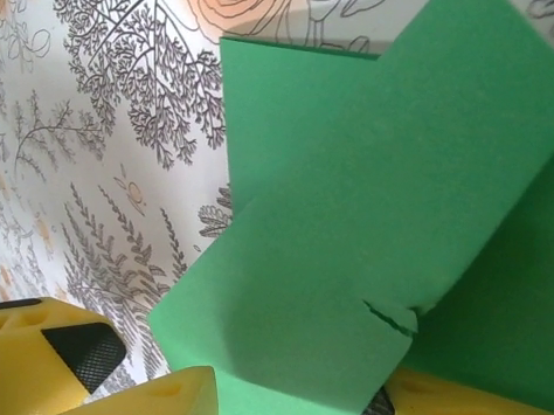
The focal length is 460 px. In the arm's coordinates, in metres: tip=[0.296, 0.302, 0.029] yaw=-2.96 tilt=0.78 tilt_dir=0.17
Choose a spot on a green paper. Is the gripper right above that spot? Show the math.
Green paper: at (547, 322)
Where the gripper would land: (292, 382)
Offset right in the image ~ 0.038 m
Offset up in the image ~ 0.026 m
Image right, in the arm's axes = (cos(yaw), sin(yaw)) = (cos(-2.96), sin(-2.96)) = (-0.984, -0.181)
Image up, in the arm's axes = (-sin(yaw), cos(yaw)) = (0.181, -0.984)
Move = offset right * image right + offset up * image up = 0.038 * (-0.984, -0.181) + 0.026 * (0.181, -0.984) = (-0.033, -0.032) m
Goal = tip + move = (0.296, 0.302) + (-0.033, -0.032) = (0.263, 0.270) m
Distance to move = sqrt((-0.033)**2 + (-0.032)**2) = 0.046 m
Lined up (within 0.02 m)? 0.046 >= 0.02, so no
